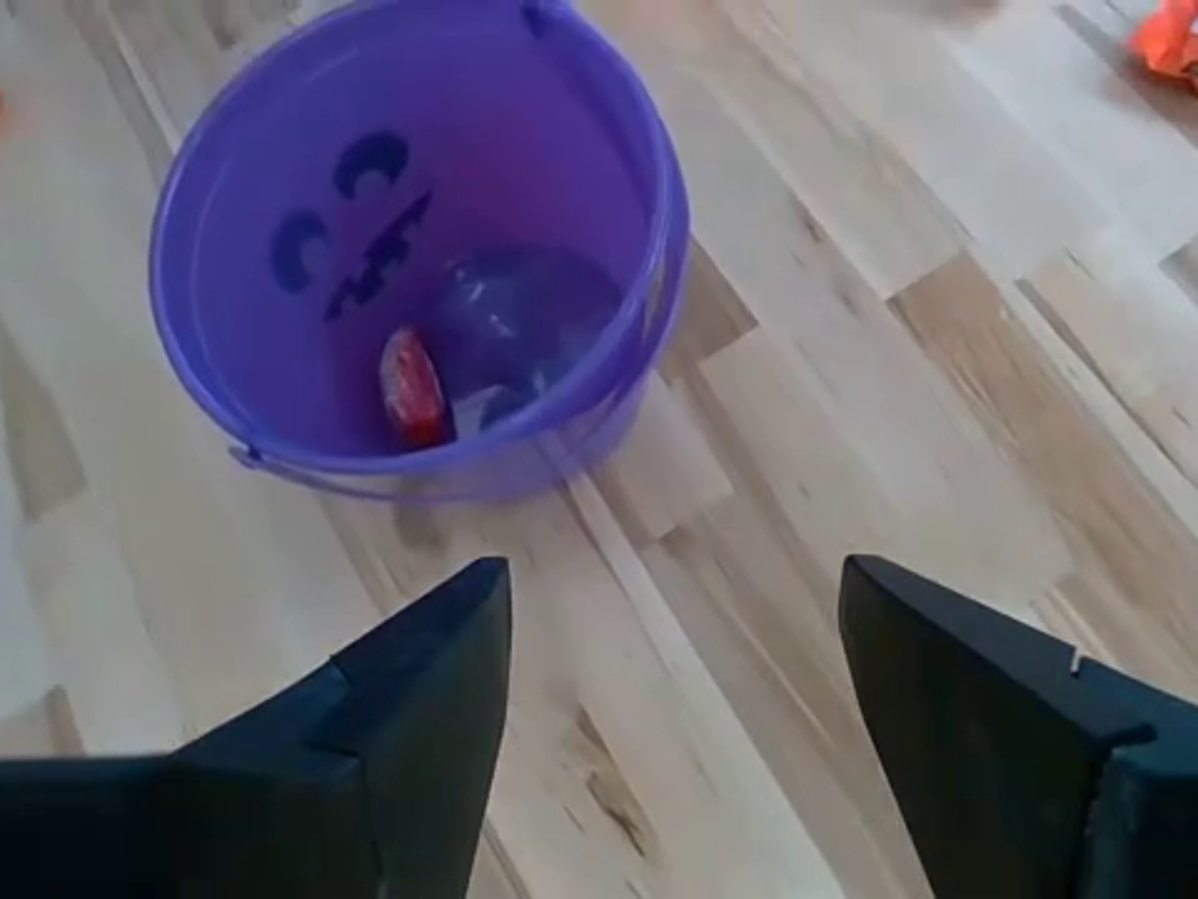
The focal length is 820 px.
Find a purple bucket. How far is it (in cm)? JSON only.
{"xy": [435, 133], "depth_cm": 28.2}
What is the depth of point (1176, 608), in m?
0.268
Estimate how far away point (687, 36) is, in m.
0.357
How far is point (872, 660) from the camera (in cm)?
9.7
